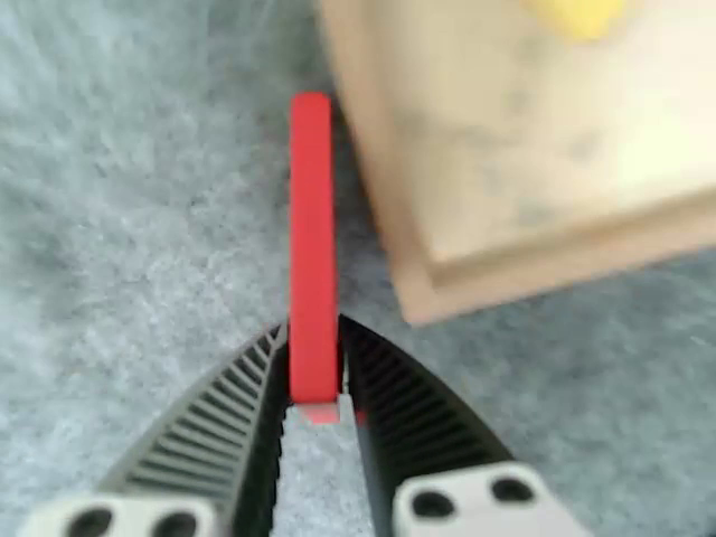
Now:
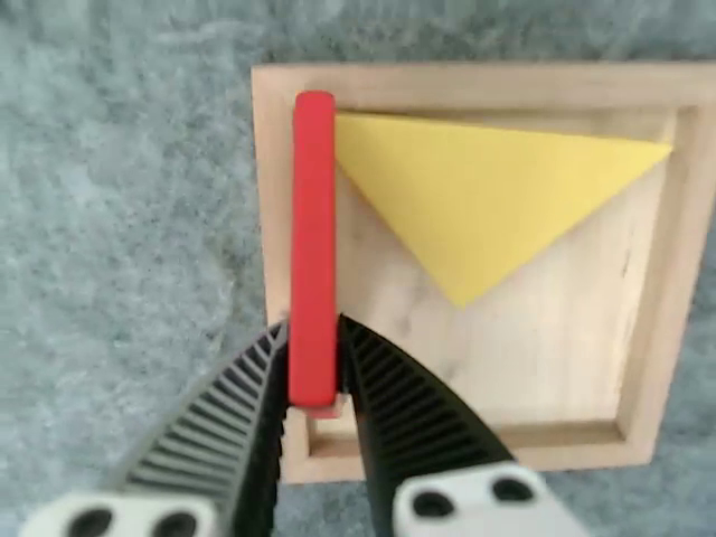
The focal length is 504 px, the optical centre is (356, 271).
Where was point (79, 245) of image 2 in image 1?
[120, 97]
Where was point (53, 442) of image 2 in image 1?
[162, 335]
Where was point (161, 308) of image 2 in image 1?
[228, 152]
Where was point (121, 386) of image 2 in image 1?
[212, 257]
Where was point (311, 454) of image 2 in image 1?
[435, 283]
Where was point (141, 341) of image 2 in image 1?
[218, 199]
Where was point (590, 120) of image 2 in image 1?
out of view
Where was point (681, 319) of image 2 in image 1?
out of view
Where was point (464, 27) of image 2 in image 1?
out of view
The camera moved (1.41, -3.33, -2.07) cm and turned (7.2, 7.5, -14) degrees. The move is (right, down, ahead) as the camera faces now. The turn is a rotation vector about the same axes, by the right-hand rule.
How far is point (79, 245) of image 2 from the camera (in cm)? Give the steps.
In image 1: (120, 97)
Lens distortion: small
With the camera's turn undone = (120, 97) rotated by (-7.2, -7.5, 14) degrees = (91, 95)
Parallax in y = 95 - 245 = -150 px
Pixels from centre = 95 - 271 = -176 px
Depth = (focal length * move down - pixels from centre * move ahead) / parallax = (504 * (-3.33) - (-176) * (-2.07)) / (-150) = (-1678.32 - 364.32) / (-150) = -2042.64 / (-150) = 13.6 cm
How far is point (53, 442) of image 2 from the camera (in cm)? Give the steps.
In image 1: (162, 335)
Lens distortion: small
With the camera's turn undone = (162, 335) rotated by (-7.2, -7.5, 14) degrees = (59, 344)
Parallax in y = 344 - 442 = -98 px
Pixels from centre = 344 - 271 = 73 px
Depth = (focal length * move down - pixels from centre * move ahead) / parallax = (504 * (-3.33) - 73 * (-2.07)) / (-98) = (-1678.32 - (-151.11)) / (-98) = -1527.21 / (-98) = 15.6 cm
